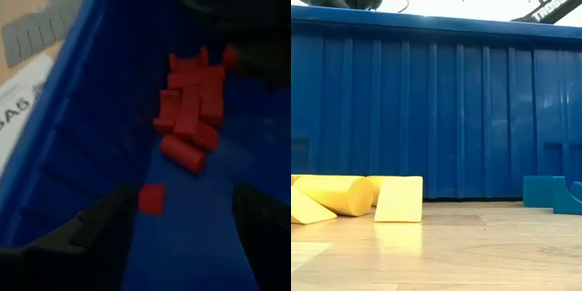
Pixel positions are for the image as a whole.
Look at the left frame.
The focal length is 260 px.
What's the left-right and up-down distance between where the gripper is pointing and the single red block @ (151, 199) in centimetres?

Move 2.6 cm to the left and 12.6 cm down.

Distance the end effector must still advance to draw level with the single red block @ (151, 199) in centimetres?

Roughly 20.4 cm ahead of the tips.

